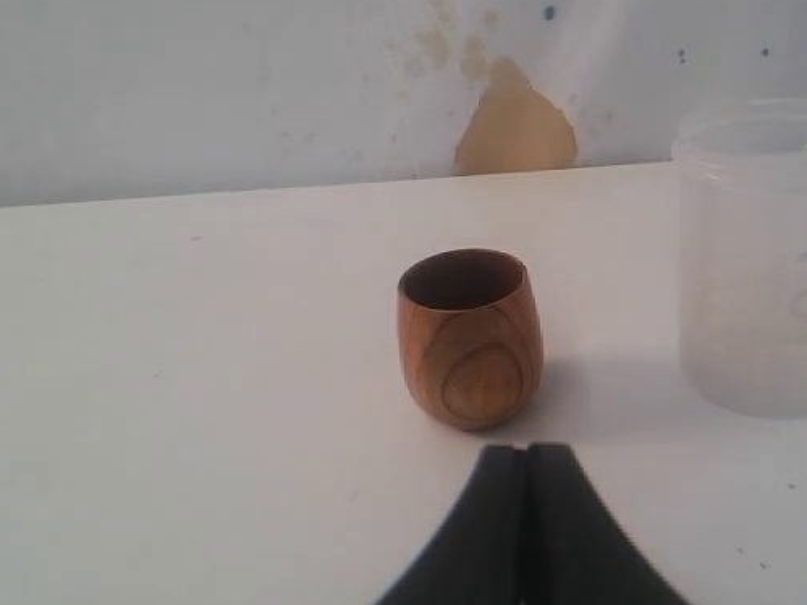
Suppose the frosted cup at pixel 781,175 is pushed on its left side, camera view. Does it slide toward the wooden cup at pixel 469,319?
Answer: no
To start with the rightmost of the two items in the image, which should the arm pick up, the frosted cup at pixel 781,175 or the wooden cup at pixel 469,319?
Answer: the frosted cup
